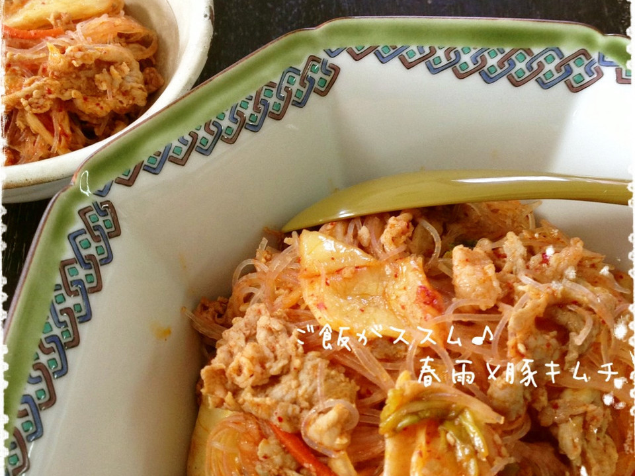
Relative to the camera, the yellow-green spoon sits at a depth of 24.9 centimeters.
The camera's distance to the surface at (99, 126) comes out to 30.9 centimeters.
The camera's distance to the surface at (489, 228) comes out to 26.1 centimeters.
